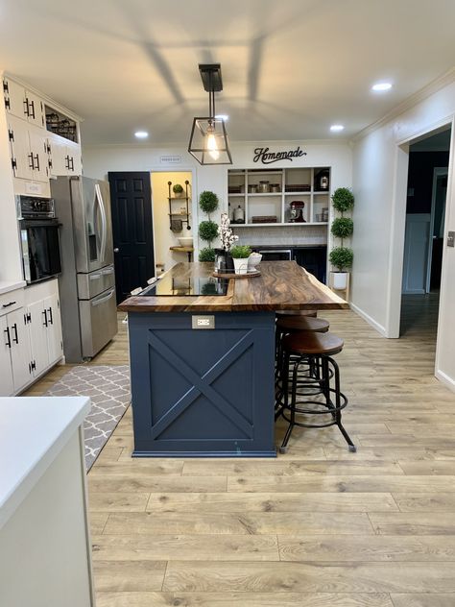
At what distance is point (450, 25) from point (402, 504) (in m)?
2.89

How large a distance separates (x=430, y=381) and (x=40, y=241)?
12.1 feet

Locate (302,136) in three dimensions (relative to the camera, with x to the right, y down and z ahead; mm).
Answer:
(1137, -2512, 6629)

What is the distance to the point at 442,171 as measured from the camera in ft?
25.9

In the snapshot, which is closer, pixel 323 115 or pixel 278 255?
pixel 323 115

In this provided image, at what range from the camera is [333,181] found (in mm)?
7062

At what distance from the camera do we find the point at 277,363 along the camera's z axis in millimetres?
3518

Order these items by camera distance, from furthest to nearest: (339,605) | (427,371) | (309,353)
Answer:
(427,371), (309,353), (339,605)

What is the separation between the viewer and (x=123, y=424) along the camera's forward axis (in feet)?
10.3

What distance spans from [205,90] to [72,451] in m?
3.59

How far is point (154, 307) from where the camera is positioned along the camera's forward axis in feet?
8.04

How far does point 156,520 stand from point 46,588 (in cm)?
127

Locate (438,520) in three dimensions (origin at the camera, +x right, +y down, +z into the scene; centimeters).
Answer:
(101, 103, 210)

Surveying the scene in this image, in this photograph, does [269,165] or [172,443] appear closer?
[172,443]

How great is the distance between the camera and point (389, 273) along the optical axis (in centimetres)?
528

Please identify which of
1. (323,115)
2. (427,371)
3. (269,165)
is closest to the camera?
(427,371)

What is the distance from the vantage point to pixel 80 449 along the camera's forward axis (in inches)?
45.2

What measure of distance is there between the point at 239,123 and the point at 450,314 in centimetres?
347

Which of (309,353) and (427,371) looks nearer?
(309,353)

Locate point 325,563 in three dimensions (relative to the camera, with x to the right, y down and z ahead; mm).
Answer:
(411, 1085, 1837)

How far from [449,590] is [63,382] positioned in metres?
3.25

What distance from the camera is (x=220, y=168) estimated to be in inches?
277

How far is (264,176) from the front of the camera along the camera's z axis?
305 inches
